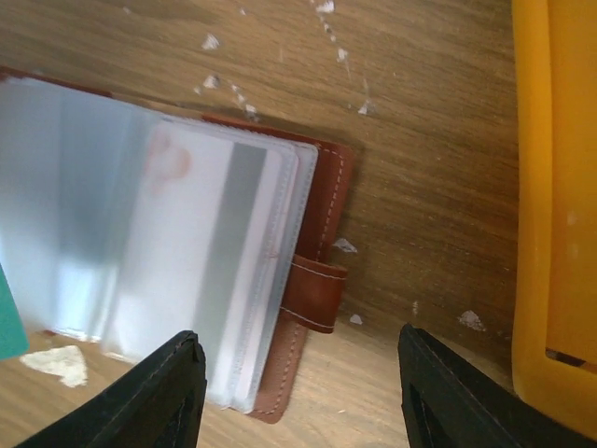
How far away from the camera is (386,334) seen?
129 mm

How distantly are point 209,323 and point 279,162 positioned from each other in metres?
0.061

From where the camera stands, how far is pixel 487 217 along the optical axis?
0.121m

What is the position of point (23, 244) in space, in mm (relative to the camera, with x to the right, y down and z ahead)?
(-113, 8, 148)

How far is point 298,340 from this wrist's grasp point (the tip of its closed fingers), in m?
0.038

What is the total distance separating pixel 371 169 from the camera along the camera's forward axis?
0.421ft

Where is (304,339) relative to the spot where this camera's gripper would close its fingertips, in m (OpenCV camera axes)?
(0.001, 0.009, 0.039)

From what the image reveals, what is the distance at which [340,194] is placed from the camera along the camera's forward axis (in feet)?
0.414

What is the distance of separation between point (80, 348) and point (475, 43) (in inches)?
7.61

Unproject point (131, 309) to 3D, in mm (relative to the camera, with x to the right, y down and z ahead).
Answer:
(-63, 32, 137)

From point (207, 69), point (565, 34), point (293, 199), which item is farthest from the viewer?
point (207, 69)

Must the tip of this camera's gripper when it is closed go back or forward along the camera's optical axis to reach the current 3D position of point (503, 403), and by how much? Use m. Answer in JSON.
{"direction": "back", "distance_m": 0.037}

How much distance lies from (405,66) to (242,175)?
0.221 ft

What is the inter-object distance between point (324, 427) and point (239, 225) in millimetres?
81

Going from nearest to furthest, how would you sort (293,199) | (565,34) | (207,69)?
(565,34) < (293,199) < (207,69)

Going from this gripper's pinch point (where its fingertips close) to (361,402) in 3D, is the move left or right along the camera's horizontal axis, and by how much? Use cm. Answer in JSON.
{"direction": "right", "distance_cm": 2.2}

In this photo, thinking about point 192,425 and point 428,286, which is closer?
point 192,425

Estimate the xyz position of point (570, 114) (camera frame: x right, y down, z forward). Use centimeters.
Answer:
(6.1, -2.5, 8.2)

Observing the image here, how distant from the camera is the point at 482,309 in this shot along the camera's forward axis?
0.122 m

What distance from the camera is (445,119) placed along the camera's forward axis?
0.123 metres

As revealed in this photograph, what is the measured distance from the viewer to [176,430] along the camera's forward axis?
0.083m

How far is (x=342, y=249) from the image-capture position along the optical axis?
131 mm

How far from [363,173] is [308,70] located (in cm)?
4.3

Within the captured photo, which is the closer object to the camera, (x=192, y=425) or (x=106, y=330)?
(x=192, y=425)

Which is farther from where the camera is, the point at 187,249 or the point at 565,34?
the point at 187,249

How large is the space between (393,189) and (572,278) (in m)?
0.059

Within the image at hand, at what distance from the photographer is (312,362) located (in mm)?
134
